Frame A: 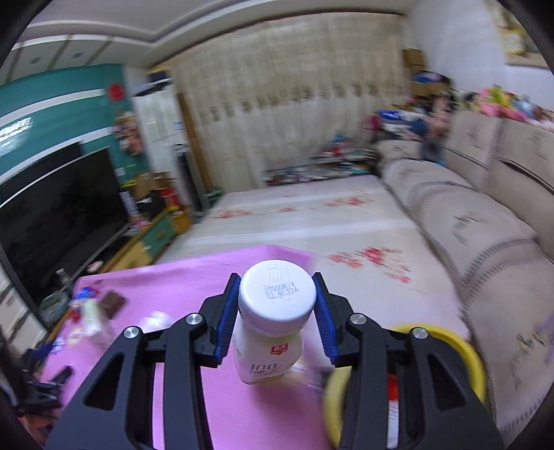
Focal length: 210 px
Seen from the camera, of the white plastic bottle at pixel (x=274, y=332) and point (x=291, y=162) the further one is point (x=291, y=162).
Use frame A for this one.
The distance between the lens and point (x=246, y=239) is 1.6 meters.
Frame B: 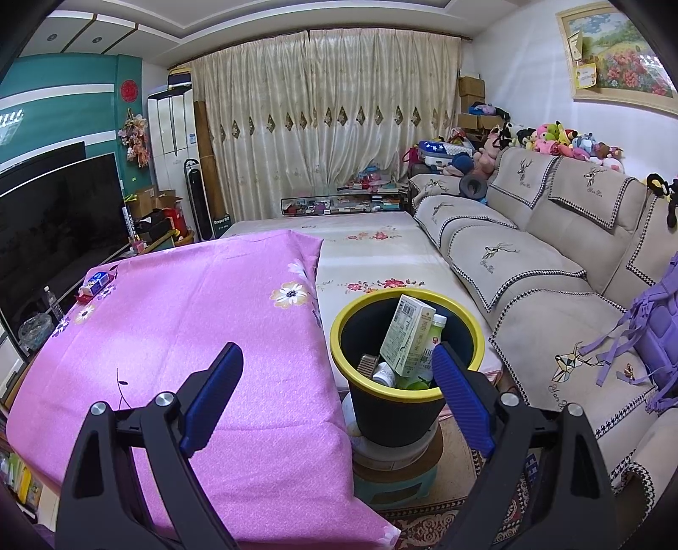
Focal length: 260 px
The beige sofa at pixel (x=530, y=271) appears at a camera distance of 0.8 meters.
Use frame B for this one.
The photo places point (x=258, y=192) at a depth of 2.9 meters.
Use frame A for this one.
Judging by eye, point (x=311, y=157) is 2.6 meters from the camera.
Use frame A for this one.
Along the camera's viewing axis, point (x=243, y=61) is 2.1 meters out.
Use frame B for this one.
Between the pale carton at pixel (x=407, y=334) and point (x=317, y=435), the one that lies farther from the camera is the pale carton at pixel (x=407, y=334).
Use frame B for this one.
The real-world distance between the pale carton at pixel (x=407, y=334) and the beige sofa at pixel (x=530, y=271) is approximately 0.8 meters.
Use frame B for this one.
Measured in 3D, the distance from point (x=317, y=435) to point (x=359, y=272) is 1.3 meters.
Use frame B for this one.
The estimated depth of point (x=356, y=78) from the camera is 2.2 meters.
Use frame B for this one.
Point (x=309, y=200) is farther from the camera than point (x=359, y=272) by 1.2 meters.
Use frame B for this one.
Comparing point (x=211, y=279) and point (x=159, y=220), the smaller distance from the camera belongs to point (x=211, y=279).
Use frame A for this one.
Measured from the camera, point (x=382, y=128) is 1.9 meters away.
